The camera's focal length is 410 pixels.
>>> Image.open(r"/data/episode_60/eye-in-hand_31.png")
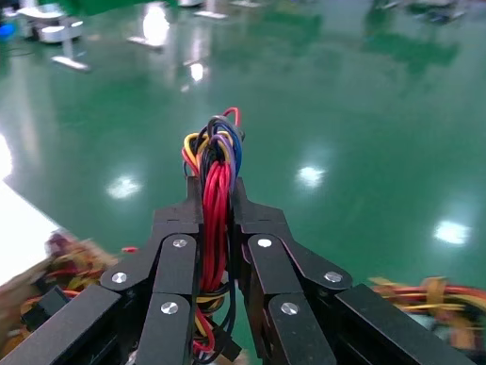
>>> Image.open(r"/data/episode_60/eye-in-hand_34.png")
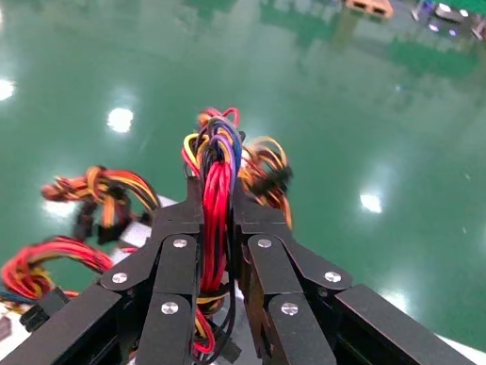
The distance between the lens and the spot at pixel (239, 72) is 2.82 metres.
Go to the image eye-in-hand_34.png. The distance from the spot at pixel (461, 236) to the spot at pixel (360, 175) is 0.55 metres.
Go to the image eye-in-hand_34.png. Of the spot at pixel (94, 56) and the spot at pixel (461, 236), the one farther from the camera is the spot at pixel (94, 56).
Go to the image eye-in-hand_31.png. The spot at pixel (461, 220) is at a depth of 1.97 metres.
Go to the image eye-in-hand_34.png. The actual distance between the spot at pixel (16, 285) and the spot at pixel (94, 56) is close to 2.50 metres.
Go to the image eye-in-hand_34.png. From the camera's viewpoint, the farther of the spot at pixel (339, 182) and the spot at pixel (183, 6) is the spot at pixel (183, 6).
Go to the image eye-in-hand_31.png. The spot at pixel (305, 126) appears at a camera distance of 2.59 metres.
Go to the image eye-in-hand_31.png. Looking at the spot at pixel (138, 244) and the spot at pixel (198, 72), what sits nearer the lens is the spot at pixel (138, 244).
